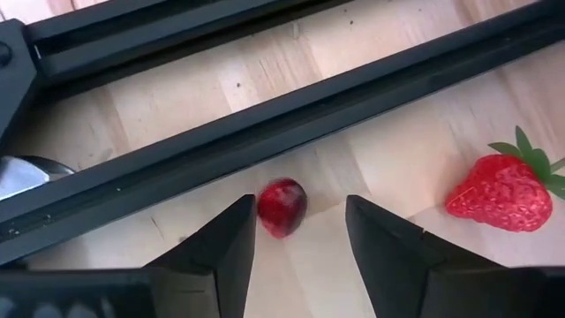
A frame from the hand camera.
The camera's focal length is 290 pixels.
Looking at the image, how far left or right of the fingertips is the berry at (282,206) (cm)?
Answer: left by 1.0cm
